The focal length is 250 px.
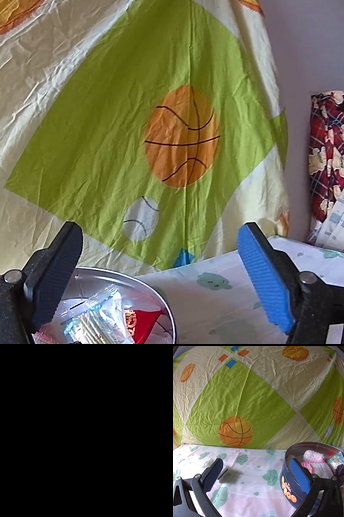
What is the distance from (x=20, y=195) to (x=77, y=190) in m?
0.090

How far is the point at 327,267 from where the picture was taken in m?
0.315

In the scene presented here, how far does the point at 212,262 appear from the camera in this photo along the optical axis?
421 mm

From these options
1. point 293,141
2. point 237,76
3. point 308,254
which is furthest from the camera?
point 293,141

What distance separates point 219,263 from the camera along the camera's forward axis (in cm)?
41.0

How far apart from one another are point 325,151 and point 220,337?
0.480 meters

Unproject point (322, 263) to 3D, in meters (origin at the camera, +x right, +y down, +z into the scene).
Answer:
(0.242, 0.149, 0.334)

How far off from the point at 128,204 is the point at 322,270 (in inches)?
12.70

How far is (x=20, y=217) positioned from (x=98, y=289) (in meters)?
0.159

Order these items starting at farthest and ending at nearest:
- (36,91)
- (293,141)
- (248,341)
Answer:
(293,141)
(36,91)
(248,341)

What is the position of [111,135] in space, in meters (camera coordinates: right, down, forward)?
(-0.093, -0.055, 0.375)

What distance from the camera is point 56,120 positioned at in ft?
1.067

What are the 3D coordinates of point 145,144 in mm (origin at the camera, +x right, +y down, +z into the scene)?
(-42, -43, 392)

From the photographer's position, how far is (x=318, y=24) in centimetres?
57.4

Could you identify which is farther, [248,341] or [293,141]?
[293,141]

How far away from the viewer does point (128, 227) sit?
38.9 centimetres

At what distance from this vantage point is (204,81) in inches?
16.54

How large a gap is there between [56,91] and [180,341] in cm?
35.6

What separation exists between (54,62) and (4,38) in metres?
0.094

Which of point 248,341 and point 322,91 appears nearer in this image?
point 248,341

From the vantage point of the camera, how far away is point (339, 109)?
21.28 inches

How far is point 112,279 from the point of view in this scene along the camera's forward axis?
0.941ft

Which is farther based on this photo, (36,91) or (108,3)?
(108,3)
